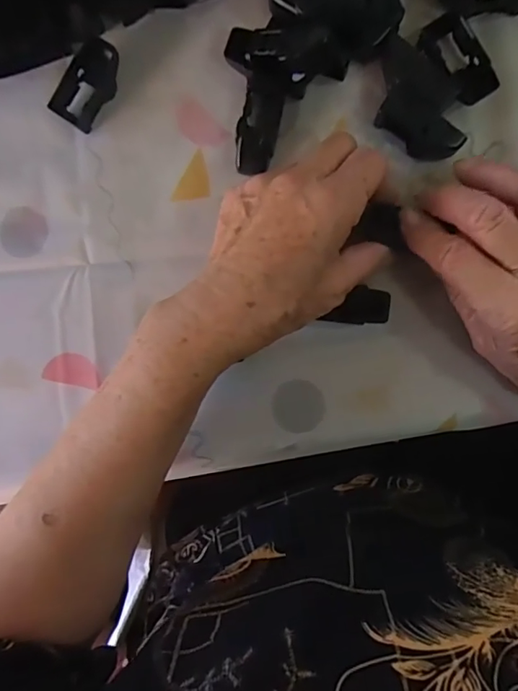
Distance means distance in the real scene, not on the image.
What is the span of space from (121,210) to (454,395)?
235 mm

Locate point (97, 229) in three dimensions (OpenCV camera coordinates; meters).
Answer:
(-0.101, -0.072, 0.311)

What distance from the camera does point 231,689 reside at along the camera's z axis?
20.5cm

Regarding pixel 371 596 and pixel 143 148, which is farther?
pixel 143 148

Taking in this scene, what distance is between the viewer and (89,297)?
12.40 inches

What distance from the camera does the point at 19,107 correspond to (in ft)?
1.019

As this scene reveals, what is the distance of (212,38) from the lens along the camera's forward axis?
299mm

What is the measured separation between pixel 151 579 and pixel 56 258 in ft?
0.834

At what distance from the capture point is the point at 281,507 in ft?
1.225

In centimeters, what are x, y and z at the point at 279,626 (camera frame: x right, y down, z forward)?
(1.0, 13.2, 23.6)

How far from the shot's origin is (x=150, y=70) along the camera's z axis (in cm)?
30.2

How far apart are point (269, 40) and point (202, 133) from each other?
0.209 ft

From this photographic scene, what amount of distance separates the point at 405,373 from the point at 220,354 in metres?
0.131

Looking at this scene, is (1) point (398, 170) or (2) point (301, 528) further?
(2) point (301, 528)

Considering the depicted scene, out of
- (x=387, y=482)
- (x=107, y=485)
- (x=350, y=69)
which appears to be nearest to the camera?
(x=107, y=485)

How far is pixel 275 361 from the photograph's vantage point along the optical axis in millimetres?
308

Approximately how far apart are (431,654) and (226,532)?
0.577 ft

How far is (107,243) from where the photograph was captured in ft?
1.022

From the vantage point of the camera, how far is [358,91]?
29.9 cm

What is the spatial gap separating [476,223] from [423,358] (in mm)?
94

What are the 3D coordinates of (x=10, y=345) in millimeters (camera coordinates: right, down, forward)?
(-158, 0, 319)

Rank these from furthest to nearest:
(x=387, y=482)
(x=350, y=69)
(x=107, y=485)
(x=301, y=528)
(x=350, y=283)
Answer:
(x=387, y=482)
(x=301, y=528)
(x=350, y=69)
(x=350, y=283)
(x=107, y=485)

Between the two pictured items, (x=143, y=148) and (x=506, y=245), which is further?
(x=143, y=148)
